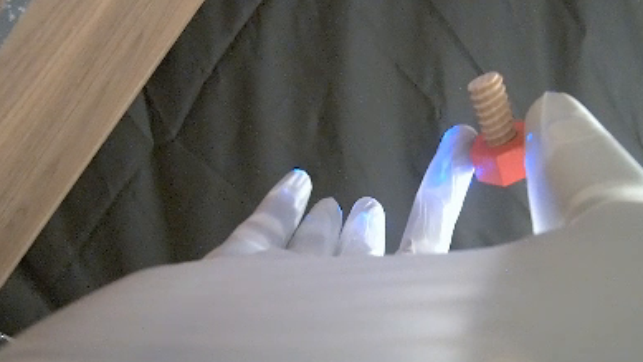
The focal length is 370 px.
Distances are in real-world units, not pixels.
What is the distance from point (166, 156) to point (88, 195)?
0.112 metres

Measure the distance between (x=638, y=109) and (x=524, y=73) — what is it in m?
0.255

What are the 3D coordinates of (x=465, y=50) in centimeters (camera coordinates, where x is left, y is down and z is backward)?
(-22.6, -18.4, -57.5)

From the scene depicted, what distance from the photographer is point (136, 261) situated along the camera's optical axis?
1.875ft

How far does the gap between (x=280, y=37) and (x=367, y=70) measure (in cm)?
12.5

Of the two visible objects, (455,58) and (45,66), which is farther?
(455,58)

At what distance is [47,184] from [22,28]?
226mm

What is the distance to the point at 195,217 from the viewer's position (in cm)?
56.6

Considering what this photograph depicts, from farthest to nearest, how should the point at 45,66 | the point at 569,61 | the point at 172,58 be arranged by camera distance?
1. the point at 569,61
2. the point at 172,58
3. the point at 45,66

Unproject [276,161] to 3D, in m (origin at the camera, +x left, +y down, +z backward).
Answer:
(0.060, -0.023, -0.558)

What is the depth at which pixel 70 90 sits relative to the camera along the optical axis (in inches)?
15.63

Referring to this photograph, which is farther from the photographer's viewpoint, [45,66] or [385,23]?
[385,23]

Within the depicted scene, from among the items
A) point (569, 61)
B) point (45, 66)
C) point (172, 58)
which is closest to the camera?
point (45, 66)

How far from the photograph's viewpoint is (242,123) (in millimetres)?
549

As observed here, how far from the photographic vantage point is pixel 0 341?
583 mm

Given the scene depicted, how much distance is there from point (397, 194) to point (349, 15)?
0.247 metres

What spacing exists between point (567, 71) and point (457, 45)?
0.211m

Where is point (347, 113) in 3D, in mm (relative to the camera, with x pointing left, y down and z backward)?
(-43, -88, -553)

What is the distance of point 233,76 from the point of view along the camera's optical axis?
542mm

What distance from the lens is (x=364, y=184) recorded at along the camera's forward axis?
576 millimetres

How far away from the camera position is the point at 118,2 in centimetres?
37.3

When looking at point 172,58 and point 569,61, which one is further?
point 569,61

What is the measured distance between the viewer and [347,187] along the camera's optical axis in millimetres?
571
